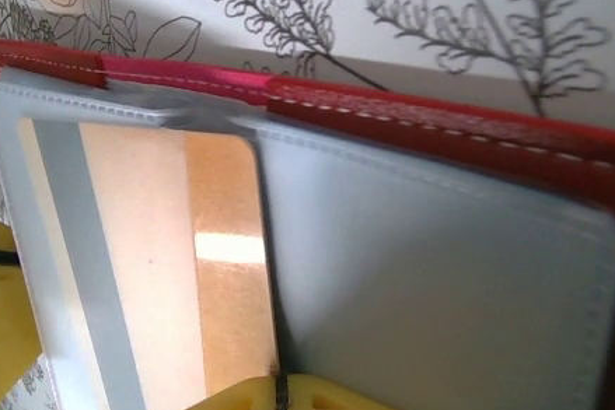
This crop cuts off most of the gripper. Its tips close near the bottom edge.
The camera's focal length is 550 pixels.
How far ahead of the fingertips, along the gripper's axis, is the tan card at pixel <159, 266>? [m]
0.012 meters
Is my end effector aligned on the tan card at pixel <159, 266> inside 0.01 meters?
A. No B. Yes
A
